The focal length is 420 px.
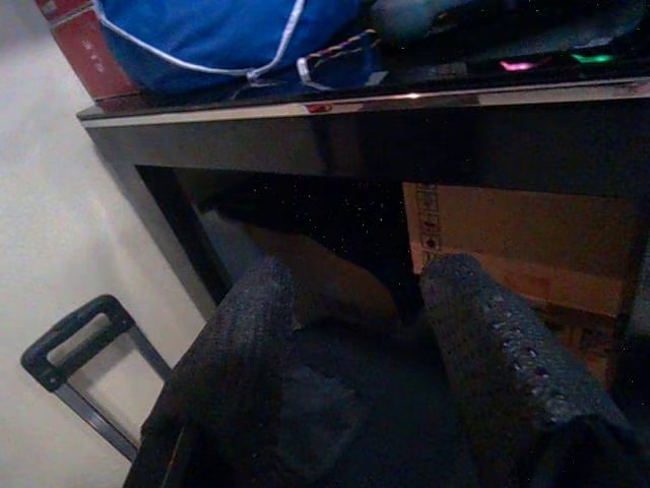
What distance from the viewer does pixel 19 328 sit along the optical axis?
1.770 ft

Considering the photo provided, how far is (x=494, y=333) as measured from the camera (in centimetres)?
6.9

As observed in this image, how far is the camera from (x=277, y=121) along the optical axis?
34.3cm

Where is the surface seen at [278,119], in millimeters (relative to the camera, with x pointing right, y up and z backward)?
(-41, 103, -340)

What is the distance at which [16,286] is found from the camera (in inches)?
20.88

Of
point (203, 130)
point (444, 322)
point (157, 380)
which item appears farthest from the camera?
point (157, 380)

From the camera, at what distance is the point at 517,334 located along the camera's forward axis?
0.223 ft

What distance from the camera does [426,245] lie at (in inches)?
18.41

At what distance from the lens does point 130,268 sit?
643 millimetres

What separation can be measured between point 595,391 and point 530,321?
1.4cm

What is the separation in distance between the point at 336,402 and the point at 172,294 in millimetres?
330

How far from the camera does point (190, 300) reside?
0.738m

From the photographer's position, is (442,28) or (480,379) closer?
(480,379)

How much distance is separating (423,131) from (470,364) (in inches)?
8.45

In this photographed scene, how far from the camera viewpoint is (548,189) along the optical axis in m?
0.240

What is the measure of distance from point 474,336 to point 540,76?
0.186 m

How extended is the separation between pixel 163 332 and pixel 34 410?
0.199 m

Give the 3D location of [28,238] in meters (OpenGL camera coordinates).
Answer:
(-0.387, 0.009, -0.533)

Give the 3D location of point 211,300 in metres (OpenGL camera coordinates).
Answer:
(-0.205, -0.098, -0.729)

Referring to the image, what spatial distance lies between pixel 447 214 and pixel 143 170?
415 mm

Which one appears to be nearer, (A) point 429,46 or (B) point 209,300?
(A) point 429,46

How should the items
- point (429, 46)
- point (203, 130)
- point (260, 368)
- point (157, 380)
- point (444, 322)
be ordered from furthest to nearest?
point (157, 380) → point (203, 130) → point (429, 46) → point (444, 322) → point (260, 368)

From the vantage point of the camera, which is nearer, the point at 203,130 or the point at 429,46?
the point at 429,46
